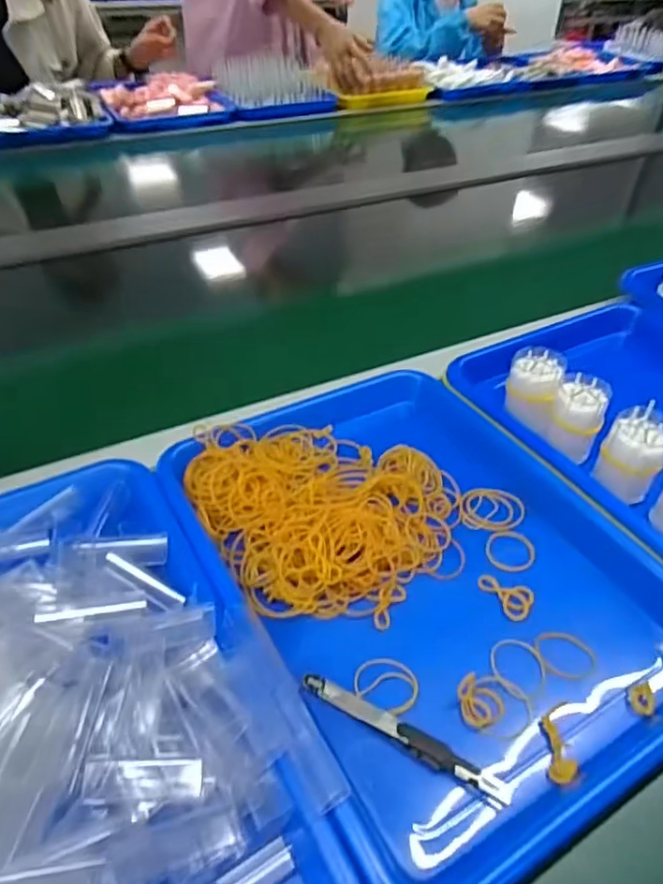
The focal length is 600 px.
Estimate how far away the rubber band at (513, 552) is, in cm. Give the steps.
Edges: (485, 552), (535, 552)
True size across the view: about 3.5 cm
Size in the image = 535 - 485 = 50 px
Distance from the camera = focal length * true size / size in the image = 600 * 3.5 / 50 = 42.0 cm
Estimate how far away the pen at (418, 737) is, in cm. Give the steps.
Edges: (306, 674), (509, 800)
True size across the view: about 12.6 cm
Size in the image = sqrt((509 - 306)^2 + (800 - 674)^2) = 239 px
Distance from the camera = focal length * true size / size in the image = 600 * 12.6 / 239 = 31.6 cm
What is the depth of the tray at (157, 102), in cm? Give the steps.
Edges: (105, 109), (221, 95)
True size across the view: about 24.3 cm
Size in the image = sqrt((221 - 105)^2 + (109 - 95)^2) = 117 px
Distance from the camera = focal length * true size / size in the image = 600 * 24.3 / 117 = 124.6 cm
